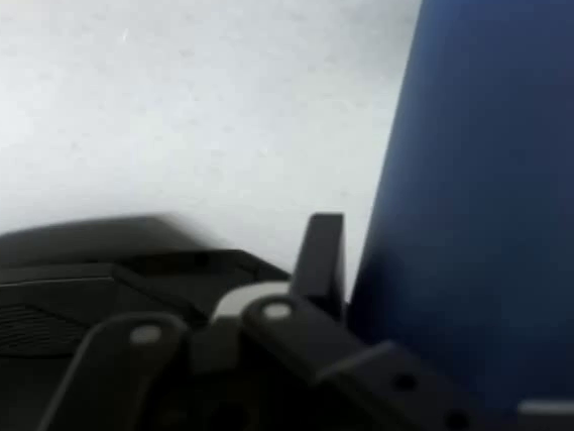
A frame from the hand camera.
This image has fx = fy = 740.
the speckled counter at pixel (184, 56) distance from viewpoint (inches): 10.0
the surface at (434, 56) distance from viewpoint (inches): 6.4
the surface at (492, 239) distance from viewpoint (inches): 5.1
